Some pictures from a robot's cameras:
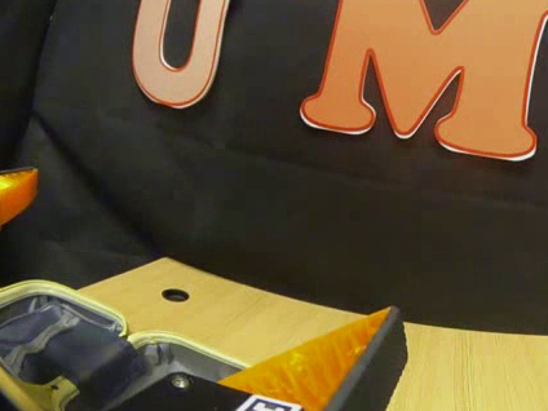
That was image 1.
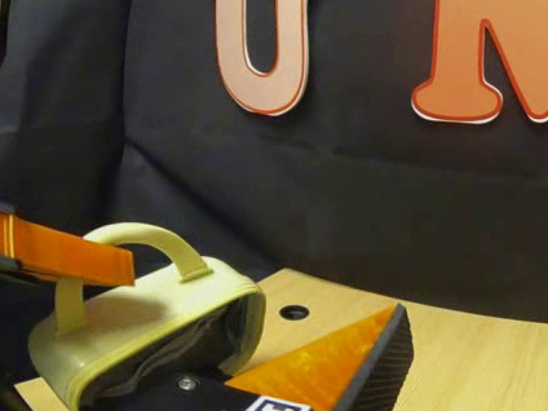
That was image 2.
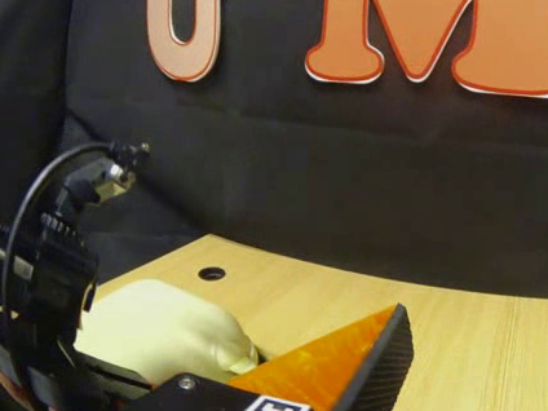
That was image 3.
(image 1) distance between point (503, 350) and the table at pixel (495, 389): 117 mm
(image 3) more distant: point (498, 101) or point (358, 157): Point (358, 157)
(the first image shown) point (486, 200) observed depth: 541 mm
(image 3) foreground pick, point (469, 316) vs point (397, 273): Point (469, 316)
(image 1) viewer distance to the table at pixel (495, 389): 498 mm
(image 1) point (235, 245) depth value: 785 mm
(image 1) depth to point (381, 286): 690 mm
